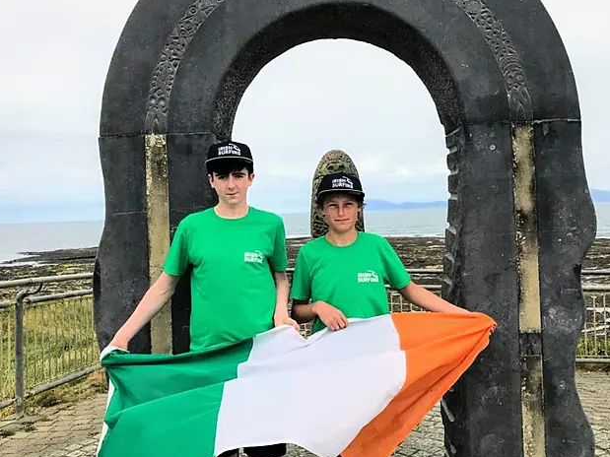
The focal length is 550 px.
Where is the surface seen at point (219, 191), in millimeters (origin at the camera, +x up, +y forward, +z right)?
(234, 3462, -539)

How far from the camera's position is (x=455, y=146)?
13.6 feet

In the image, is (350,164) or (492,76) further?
(350,164)

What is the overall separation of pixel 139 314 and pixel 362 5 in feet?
8.68

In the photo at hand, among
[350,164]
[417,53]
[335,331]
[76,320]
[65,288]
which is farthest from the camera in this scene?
[65,288]

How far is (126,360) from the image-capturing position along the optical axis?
3419mm

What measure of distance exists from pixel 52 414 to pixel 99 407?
0.60 m

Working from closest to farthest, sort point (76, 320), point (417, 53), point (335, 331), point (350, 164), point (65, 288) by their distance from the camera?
point (335, 331)
point (417, 53)
point (350, 164)
point (76, 320)
point (65, 288)

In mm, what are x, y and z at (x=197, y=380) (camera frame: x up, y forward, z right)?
(-927, 3394, -653)

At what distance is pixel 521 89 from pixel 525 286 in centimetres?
142

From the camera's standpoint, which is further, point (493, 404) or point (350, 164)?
point (350, 164)

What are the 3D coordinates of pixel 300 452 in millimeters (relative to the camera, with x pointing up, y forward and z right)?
(-2373, 5874, -48)

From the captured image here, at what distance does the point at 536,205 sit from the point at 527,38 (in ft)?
3.94

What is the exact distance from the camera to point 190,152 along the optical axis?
402 cm

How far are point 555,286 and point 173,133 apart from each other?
2.96 meters

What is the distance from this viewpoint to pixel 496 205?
3.89 metres

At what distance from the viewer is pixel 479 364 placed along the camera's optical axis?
390 centimetres

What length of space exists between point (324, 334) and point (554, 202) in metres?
1.91

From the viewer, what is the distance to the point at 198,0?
3.99 metres

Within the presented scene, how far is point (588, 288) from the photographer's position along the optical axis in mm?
8565

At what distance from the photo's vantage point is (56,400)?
8318 millimetres

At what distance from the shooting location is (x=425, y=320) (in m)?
3.58

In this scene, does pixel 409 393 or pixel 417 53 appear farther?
pixel 417 53
